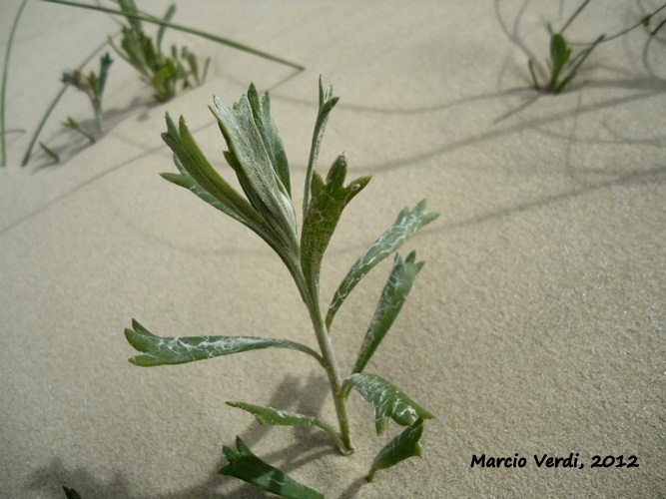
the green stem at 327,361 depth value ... 18.9 centimetres
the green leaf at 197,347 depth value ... 17.6 centimetres
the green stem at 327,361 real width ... 0.3 centimetres
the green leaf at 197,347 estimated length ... 4.1 centimetres
